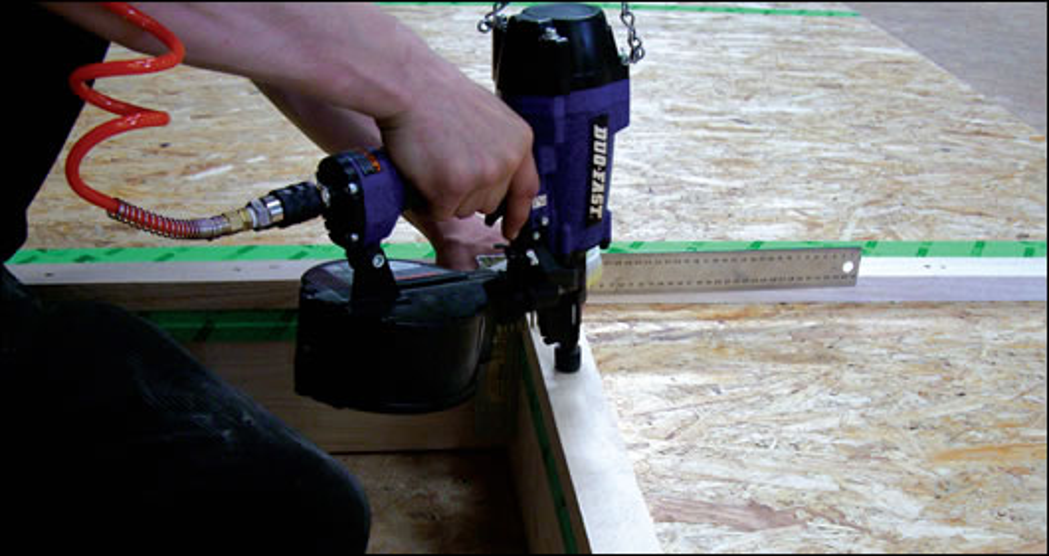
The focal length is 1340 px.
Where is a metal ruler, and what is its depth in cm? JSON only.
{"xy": [729, 270], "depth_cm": 140.4}
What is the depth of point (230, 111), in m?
1.737
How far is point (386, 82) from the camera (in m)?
1.007
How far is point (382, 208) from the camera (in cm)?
105.5
